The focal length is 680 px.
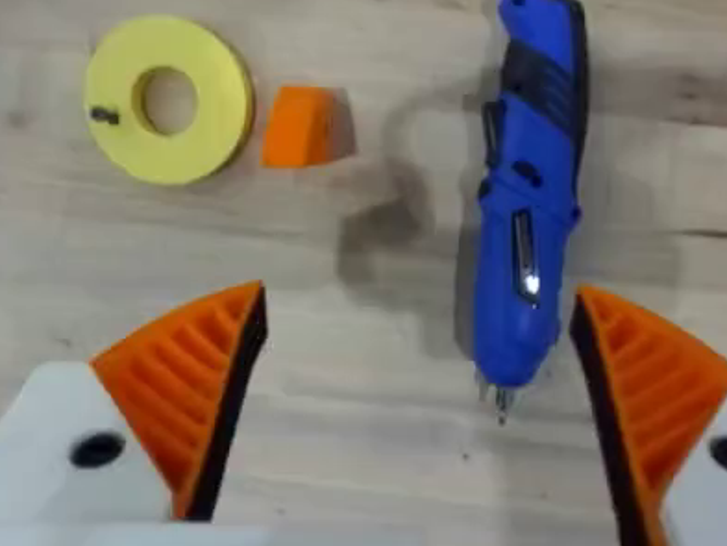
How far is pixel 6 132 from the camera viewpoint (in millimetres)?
397

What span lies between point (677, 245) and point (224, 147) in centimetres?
26.3

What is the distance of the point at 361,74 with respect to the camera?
0.377 meters

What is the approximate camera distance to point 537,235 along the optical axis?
346 mm

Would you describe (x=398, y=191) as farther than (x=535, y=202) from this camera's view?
Yes

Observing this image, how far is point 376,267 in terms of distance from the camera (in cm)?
39.7

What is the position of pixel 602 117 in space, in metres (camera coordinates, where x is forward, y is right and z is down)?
(0.373, 0.134, -0.088)

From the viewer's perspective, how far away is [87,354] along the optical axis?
0.421 meters

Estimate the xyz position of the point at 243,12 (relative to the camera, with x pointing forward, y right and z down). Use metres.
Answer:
(0.375, -0.066, -0.144)

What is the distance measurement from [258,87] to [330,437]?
21.2cm

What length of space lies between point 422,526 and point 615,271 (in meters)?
0.197

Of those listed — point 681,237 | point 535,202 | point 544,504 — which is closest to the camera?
point 535,202

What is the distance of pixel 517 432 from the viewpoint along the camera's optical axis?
0.409m

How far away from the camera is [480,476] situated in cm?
41.6

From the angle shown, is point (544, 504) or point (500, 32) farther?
point (544, 504)

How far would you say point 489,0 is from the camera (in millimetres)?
365

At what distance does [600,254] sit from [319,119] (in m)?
0.181

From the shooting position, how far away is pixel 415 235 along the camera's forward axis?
392 mm

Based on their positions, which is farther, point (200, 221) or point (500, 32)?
point (200, 221)

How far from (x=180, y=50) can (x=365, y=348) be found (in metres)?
0.196

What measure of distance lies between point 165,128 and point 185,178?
0.111 feet

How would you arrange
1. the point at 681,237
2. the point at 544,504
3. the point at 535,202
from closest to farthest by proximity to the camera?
the point at 535,202
the point at 681,237
the point at 544,504

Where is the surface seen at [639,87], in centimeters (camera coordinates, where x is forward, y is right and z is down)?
(36.8, 15.4, -10.4)
